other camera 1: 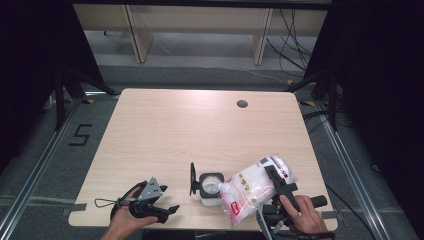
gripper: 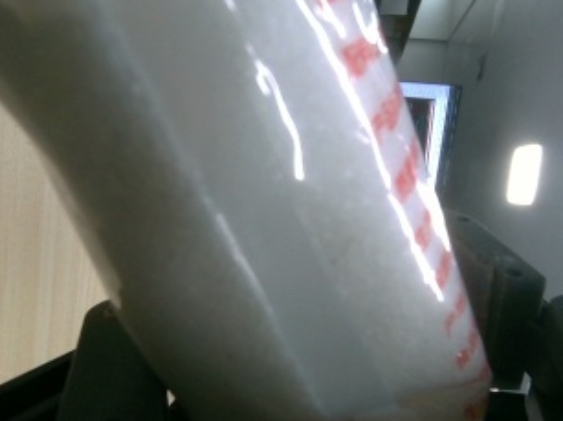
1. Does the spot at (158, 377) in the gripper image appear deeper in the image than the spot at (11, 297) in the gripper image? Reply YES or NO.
NO
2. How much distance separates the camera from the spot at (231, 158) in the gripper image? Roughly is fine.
Close to 5 centimeters.
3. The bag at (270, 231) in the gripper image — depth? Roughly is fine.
That's 5 centimeters.
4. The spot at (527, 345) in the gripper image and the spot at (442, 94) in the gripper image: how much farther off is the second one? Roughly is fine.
It's 227 centimeters farther away.
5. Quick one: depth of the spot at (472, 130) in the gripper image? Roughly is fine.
It's 254 centimeters away.
